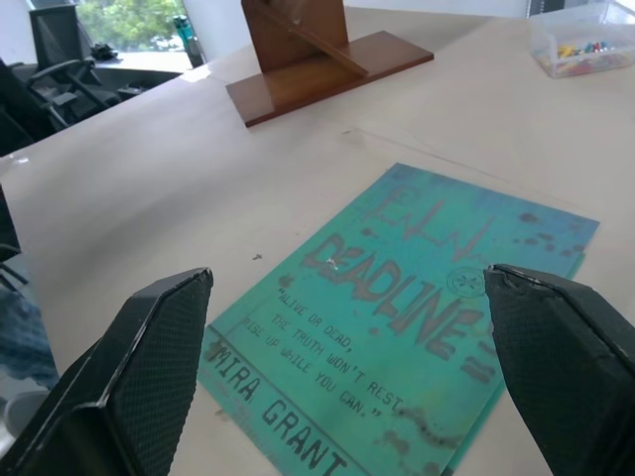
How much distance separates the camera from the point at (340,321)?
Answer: 0.238 m
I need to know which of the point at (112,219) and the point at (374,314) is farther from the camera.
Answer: the point at (112,219)
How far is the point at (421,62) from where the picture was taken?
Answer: 0.533 m
